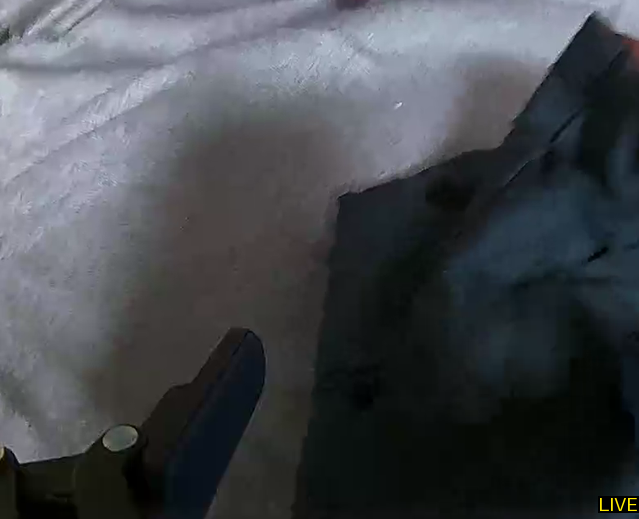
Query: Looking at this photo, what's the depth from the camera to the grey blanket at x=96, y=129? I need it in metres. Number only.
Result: 0.225
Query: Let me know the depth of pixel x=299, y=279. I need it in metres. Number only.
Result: 0.191
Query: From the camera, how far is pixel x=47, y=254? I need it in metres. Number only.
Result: 0.201
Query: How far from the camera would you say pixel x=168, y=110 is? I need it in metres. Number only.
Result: 0.227
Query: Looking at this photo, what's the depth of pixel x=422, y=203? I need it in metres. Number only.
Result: 0.168
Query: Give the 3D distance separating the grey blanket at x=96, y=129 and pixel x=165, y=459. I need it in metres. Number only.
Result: 0.194
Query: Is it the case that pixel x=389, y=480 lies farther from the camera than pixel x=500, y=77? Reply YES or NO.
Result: NO
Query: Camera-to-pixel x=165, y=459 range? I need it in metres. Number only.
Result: 0.077
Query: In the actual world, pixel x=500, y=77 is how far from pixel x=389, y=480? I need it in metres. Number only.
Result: 0.207
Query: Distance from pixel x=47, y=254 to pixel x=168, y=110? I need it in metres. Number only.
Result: 0.088
